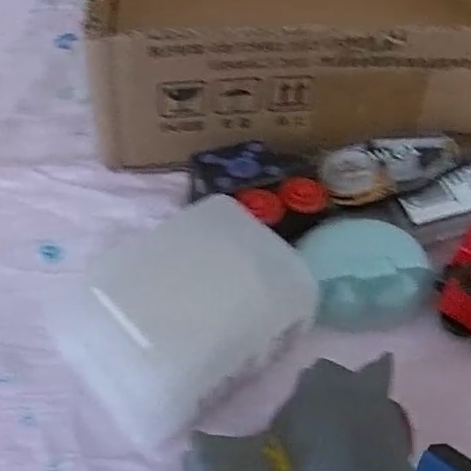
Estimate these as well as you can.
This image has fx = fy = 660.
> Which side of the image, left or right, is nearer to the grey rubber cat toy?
right
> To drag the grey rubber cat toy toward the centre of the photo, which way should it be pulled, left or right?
left
